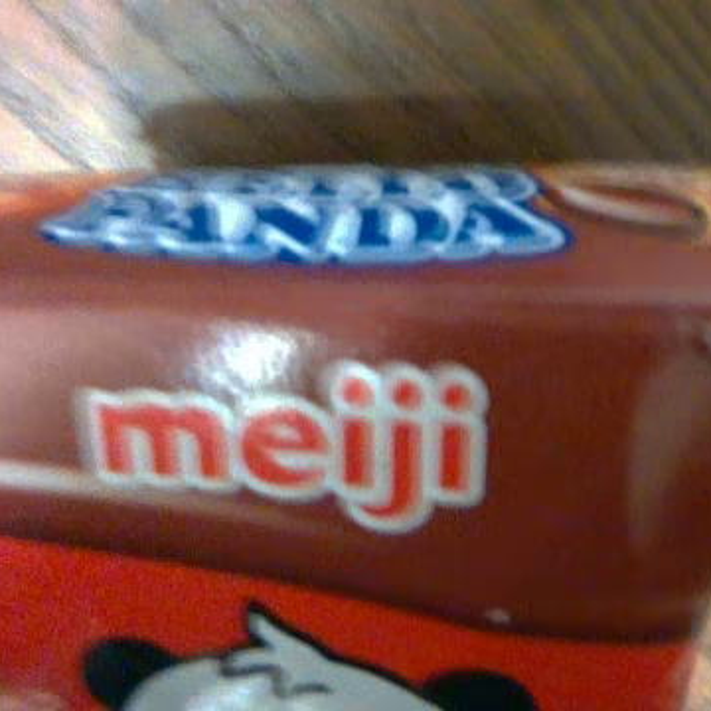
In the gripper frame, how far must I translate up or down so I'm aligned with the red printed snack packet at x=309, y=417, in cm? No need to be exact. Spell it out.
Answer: up by five centimetres
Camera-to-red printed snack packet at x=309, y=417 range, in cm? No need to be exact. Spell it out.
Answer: four centimetres
